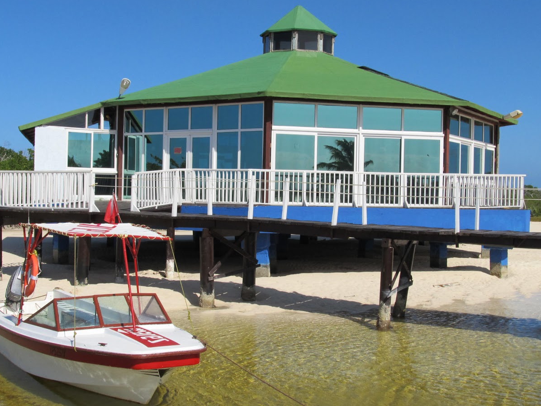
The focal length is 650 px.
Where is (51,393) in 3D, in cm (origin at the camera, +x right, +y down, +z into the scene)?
(-324, 282, 947)

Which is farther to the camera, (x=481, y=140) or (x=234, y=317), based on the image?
(x=481, y=140)

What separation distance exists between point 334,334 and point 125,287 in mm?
5959

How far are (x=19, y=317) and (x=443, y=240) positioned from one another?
781 centimetres

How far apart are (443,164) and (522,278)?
4167 mm

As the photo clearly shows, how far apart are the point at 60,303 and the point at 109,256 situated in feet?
41.8

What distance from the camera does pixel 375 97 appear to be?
17787mm

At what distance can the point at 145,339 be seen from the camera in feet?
28.9

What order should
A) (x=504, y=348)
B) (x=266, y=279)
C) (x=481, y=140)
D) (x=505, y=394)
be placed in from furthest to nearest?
(x=481, y=140) > (x=266, y=279) > (x=504, y=348) > (x=505, y=394)

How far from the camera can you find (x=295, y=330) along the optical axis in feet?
43.3

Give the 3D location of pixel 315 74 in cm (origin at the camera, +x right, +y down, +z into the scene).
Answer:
(138, -398, 2010)

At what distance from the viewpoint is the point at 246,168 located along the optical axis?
17.8 metres

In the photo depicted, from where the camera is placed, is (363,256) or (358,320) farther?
(363,256)

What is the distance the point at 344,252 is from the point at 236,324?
34.1ft

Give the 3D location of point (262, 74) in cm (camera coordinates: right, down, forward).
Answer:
(-25, -399, 2004)

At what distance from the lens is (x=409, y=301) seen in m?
16.1

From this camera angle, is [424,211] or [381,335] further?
[424,211]

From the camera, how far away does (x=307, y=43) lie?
2400cm

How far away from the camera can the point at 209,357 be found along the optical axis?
11.2 m

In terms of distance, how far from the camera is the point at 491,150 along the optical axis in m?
22.2

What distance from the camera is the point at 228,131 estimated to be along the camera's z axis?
18420mm

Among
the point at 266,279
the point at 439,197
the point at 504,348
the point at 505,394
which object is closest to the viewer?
the point at 505,394

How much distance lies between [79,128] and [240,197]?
264 inches
